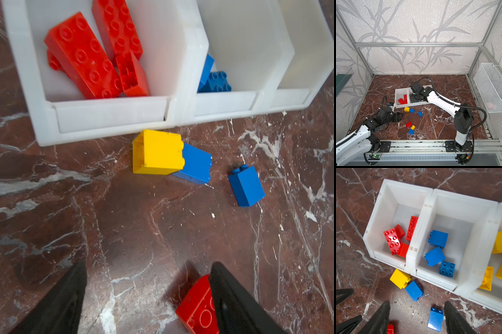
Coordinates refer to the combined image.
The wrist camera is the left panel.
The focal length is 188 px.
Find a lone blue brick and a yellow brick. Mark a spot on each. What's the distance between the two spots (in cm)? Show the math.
Lone blue brick: pixel (245, 187), depth ≈ 22.2 cm
Yellow brick: pixel (156, 156), depth ≈ 16.5 cm
Offset across the image ≈ 11.2 cm
Depth offset = 22.2 − 16.5 = 5.7 cm
Distance = √(offset across the image² + depth offset²) = √(11.2² + 5.7²) = 12.6 cm
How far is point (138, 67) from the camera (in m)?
0.175
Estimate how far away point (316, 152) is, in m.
0.328
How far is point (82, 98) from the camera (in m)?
0.180
